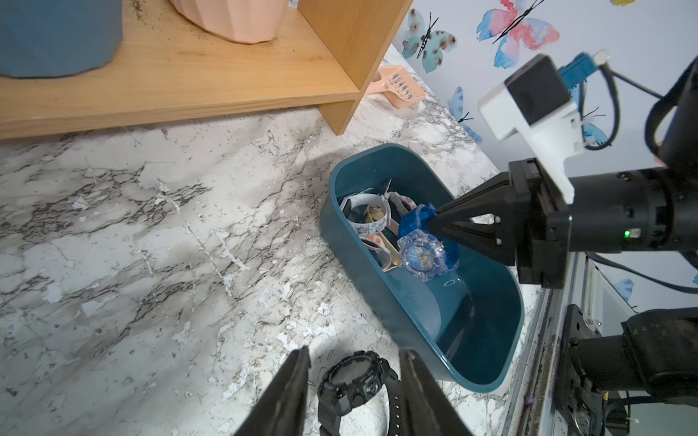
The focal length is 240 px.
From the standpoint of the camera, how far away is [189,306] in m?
0.19

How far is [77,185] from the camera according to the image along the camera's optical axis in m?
0.20

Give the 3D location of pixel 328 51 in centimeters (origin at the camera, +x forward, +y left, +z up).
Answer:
(31.4, 3.0, 20.5)

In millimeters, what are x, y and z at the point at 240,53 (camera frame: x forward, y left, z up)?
(237, 109, 153)

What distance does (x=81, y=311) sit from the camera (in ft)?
0.54

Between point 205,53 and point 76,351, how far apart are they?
23.1 cm

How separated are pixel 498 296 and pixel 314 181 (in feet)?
0.86

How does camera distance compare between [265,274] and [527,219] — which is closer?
[527,219]

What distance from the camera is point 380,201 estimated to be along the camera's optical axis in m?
0.29

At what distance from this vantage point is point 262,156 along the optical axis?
11.33 inches

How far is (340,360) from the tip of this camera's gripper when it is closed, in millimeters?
149

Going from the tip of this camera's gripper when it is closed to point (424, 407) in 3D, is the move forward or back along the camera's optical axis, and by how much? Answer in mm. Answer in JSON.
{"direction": "back", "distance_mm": 28}

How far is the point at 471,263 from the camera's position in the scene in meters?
0.32

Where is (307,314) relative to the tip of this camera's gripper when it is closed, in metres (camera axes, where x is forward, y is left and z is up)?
(0.137, 0.042, -0.032)

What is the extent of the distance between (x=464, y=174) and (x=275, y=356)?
442 mm

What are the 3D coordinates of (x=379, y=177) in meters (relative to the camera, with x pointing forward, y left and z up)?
(0.324, -0.036, 0.055)

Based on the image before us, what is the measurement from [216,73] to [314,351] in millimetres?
245

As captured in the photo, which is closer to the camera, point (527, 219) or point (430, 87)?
point (527, 219)

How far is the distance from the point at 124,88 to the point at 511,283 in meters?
0.40

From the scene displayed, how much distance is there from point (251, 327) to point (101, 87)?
191mm

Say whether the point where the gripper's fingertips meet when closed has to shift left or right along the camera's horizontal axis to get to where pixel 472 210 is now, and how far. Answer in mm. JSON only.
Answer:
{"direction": "right", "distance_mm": 98}

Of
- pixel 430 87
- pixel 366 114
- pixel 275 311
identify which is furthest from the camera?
pixel 430 87

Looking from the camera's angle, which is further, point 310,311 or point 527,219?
point 310,311

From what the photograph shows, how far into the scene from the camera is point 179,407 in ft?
0.55

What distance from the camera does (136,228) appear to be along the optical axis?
201 millimetres

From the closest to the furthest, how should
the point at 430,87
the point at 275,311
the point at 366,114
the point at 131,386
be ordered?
the point at 131,386
the point at 275,311
the point at 366,114
the point at 430,87

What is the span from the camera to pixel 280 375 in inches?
3.04
